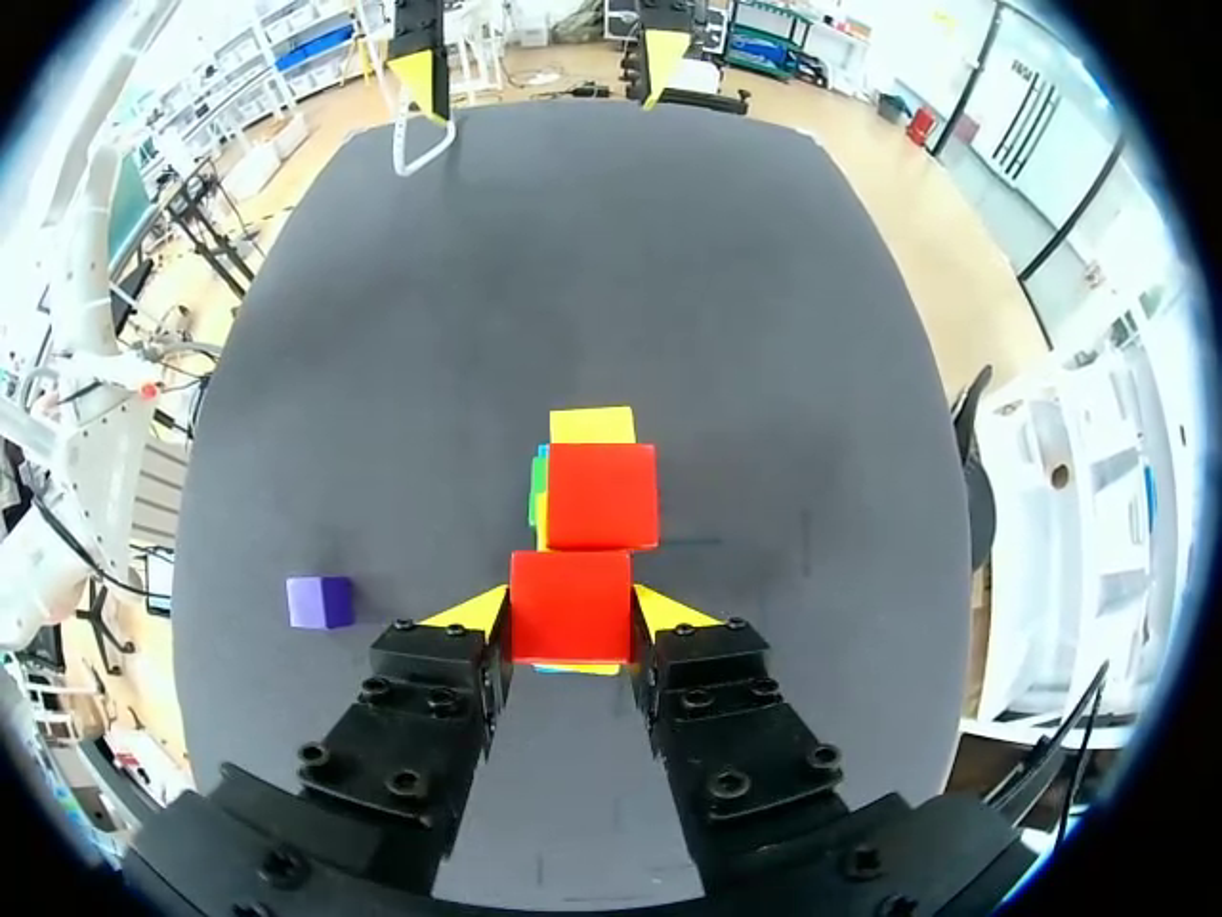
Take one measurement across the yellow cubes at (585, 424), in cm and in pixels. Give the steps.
True span ≈ 3.0 cm
Edges: (550, 424), (634, 424)
Apparent span = 634 - 550 = 84 px
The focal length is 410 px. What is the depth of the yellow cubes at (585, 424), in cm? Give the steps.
Distance = focal length * true span / apparent span = 410 * 3.0 / 84 = 14.6 cm
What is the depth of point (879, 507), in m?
0.22
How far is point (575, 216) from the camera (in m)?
0.30
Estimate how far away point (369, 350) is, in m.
0.26
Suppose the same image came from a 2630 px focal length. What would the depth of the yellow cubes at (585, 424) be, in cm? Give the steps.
Distance = focal length * true span / apparent span = 2630 * 3.0 / 84 = 93.9 cm
